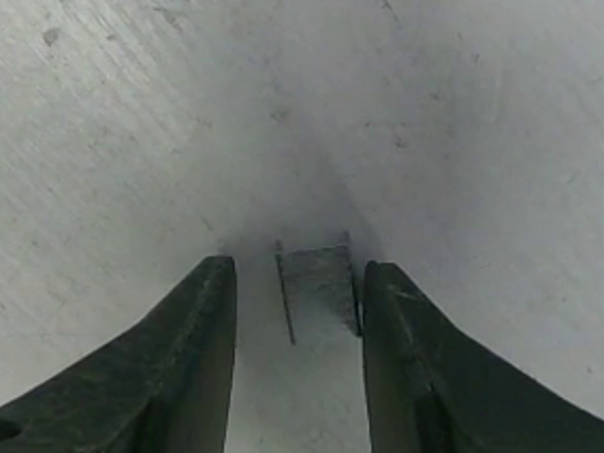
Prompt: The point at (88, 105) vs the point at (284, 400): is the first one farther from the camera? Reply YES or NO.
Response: NO

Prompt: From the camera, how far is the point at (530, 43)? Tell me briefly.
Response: Roughly 13.3 cm.

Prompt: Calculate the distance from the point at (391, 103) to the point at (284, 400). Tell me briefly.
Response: Around 6.1 cm.

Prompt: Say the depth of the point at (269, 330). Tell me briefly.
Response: The camera is 15.5 cm from the point at (269, 330).

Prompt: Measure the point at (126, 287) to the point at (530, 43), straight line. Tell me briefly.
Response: Around 8.1 cm.

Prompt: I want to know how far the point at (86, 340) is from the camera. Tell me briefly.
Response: Around 15.7 cm.

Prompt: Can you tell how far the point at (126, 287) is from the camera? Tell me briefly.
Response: Roughly 15.2 cm.

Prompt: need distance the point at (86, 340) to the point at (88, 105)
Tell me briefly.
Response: roughly 4.5 cm

